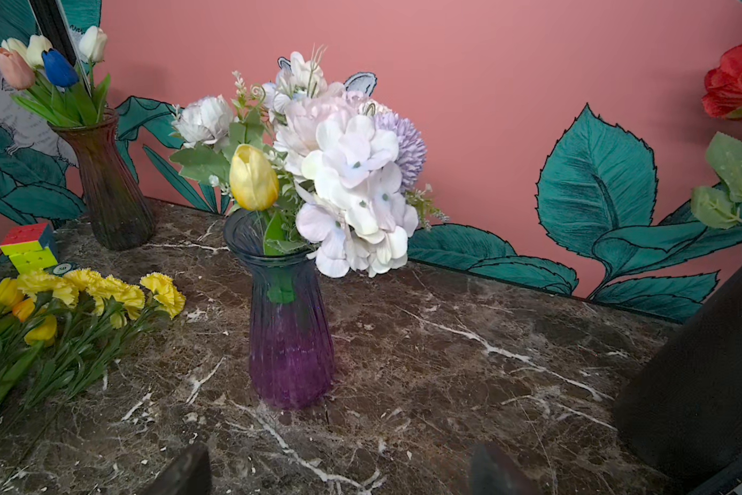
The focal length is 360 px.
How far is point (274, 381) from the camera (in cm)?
39.9
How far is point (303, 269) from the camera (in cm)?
32.3
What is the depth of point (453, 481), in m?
0.375
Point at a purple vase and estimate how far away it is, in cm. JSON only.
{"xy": [290, 335], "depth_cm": 36.6}
